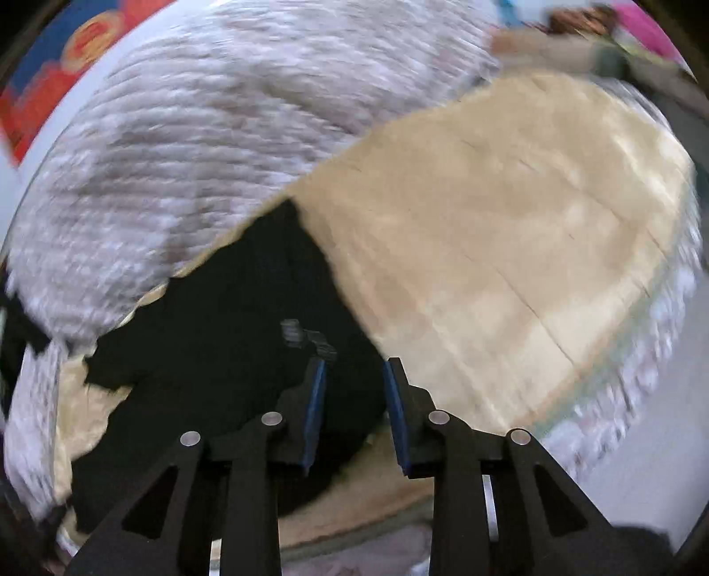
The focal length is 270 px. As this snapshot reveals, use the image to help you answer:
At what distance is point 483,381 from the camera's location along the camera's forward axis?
135 mm

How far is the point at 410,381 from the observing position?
0.513 feet

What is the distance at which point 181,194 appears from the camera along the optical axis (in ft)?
1.30

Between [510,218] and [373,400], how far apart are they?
0.18 metres

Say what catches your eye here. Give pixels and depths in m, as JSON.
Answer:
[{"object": "pants", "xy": [220, 332], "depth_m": 0.251}, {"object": "small pale label", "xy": [305, 336], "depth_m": 0.203}]

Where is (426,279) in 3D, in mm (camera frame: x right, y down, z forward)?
(53, -13, 191)

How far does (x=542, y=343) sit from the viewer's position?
12.8 cm

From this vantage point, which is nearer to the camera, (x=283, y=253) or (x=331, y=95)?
(x=283, y=253)

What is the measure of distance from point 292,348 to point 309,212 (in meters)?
0.20

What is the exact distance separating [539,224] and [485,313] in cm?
9.8

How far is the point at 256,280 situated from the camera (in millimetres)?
273

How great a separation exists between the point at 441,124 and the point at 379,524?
1.575ft

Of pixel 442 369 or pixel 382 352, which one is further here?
pixel 382 352

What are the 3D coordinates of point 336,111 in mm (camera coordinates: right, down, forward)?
(-30, -354, 432)

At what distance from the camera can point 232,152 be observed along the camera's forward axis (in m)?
0.41

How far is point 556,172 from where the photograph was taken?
203mm

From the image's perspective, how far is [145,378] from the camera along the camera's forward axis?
0.26 meters

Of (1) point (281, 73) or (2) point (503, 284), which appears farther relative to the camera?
(1) point (281, 73)
